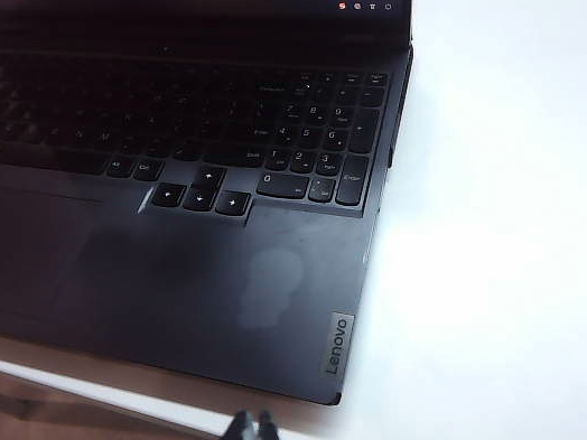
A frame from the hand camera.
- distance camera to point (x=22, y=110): 37 cm
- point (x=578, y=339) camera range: 24 cm
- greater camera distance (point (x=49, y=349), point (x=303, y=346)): Point (x=49, y=349)
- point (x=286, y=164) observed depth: 30 cm
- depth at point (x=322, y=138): 31 cm
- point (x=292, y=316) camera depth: 25 cm
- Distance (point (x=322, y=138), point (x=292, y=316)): 11 cm
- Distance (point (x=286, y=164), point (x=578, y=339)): 17 cm
